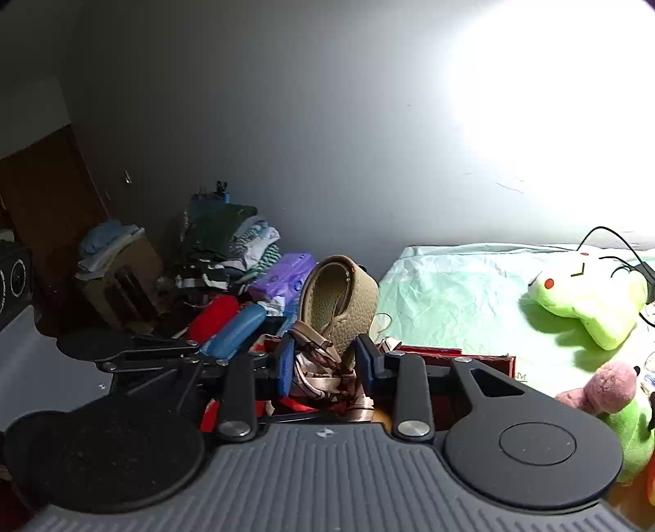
> How much is the distance from the patterned silk scarf at 315,368 to the purple pack at 283,274 (cm)? No need to be exact. Leave out the unit.
59
> How much is the distance from the lime green plush at 586,303 to the spot at pixel 468,107 (cm)? No need to be exact. Leave out the unit.
42
> How much is the distance from the spot at pixel 217,305 to the spot at pixel 101,357 (cm)? No need to be exact. Leave out the unit.
59
> How much is the distance from the spot at pixel 179,325 to the spot at pixel 288,366 (cm)? No need to be exact. Leave out the unit.
79
